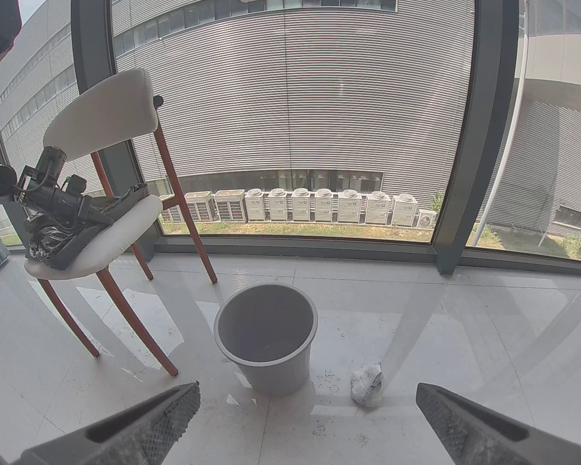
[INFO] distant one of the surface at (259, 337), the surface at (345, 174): the surface at (345, 174)
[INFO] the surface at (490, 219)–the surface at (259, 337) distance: 113.0cm
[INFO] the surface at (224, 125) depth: 88.7cm
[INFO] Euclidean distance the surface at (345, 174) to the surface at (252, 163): 38.1cm
